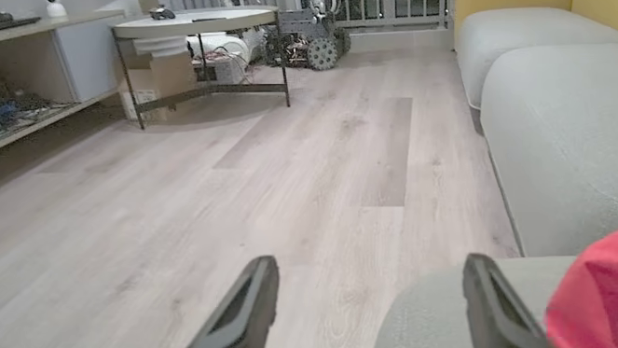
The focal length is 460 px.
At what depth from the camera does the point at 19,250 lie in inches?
56.33

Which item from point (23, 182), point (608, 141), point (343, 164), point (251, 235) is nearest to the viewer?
point (608, 141)

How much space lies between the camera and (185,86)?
102.11 inches

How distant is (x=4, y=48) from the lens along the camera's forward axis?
222.0 cm

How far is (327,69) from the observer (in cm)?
327.8

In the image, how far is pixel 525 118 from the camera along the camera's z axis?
3.303 ft

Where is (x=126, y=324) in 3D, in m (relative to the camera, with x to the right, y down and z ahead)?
(-0.388, 0.324, 1.041)

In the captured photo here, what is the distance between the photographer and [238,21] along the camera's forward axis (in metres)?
2.204

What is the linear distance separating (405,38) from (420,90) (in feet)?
4.490

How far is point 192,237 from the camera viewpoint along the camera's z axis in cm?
135.6

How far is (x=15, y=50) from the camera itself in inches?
86.98

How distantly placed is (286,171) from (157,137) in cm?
84.6

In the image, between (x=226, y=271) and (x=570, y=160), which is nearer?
(x=570, y=160)

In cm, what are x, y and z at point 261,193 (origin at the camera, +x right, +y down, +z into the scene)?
(-15.1, 6.8, 156.3)

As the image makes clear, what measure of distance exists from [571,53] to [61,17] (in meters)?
2.337

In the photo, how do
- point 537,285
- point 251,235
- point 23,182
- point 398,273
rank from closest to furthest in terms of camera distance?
point 537,285
point 398,273
point 251,235
point 23,182

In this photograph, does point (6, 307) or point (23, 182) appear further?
point (23, 182)

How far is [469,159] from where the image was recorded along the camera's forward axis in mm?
1599

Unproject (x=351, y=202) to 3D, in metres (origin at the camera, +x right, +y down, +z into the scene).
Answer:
(0.132, 0.091, 1.413)

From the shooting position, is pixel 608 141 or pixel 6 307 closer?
pixel 608 141

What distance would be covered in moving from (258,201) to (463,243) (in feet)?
2.192

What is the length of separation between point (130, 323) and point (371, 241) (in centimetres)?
58.6

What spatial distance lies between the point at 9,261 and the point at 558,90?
1.496 meters
